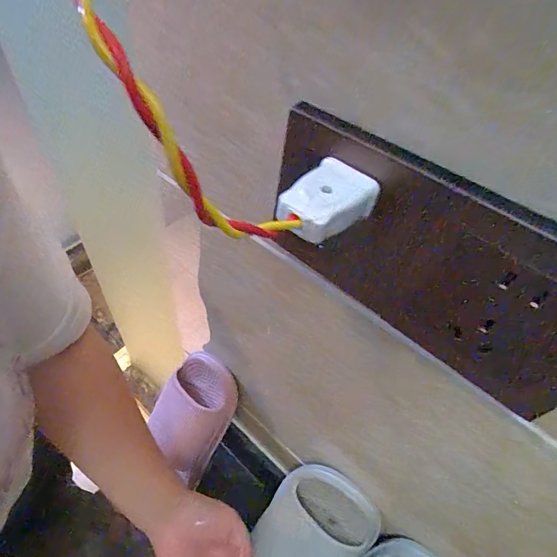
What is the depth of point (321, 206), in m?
0.17
